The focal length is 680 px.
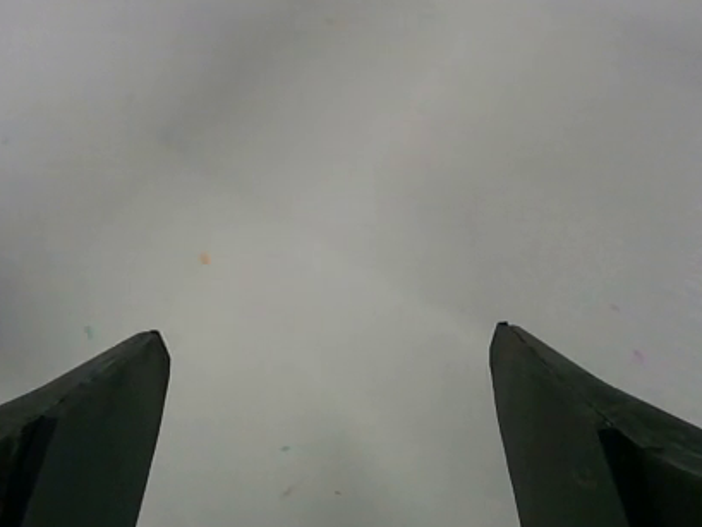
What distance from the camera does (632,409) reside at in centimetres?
9.6

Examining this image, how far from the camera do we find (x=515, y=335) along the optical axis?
0.447ft

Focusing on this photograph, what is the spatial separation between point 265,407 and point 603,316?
141 mm

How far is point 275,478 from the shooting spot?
27.8cm

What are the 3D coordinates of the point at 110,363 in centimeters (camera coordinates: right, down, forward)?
(-4.3, 1.8, 12.1)

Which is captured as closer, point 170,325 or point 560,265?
point 560,265

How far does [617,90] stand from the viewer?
21.6 centimetres

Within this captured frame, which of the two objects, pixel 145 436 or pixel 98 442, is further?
pixel 145 436

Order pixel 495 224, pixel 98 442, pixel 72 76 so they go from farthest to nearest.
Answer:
pixel 72 76 → pixel 495 224 → pixel 98 442

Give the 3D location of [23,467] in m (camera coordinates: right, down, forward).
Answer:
(-0.042, 0.026, 0.086)

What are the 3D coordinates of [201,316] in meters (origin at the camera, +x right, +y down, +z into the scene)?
(-0.067, 0.024, 0.304)

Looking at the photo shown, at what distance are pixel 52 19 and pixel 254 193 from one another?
0.603 ft

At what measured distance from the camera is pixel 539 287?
0.23 metres

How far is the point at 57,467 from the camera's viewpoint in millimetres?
95

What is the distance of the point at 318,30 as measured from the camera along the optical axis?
0.28 m

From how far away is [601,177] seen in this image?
21.7 centimetres

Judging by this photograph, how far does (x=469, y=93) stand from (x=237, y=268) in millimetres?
123

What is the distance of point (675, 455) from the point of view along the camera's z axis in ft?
0.26

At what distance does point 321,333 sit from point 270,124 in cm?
9.2

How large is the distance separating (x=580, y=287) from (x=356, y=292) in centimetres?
8.5

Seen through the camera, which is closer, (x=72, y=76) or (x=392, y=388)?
(x=392, y=388)

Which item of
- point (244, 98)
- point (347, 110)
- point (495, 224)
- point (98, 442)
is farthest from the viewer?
point (244, 98)

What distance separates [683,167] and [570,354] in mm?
68
